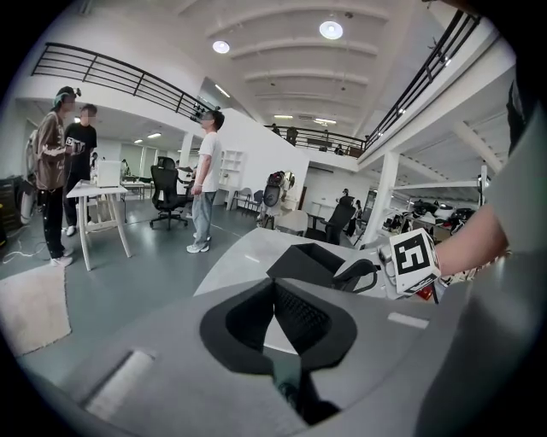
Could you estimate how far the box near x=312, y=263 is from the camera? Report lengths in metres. 0.34 m
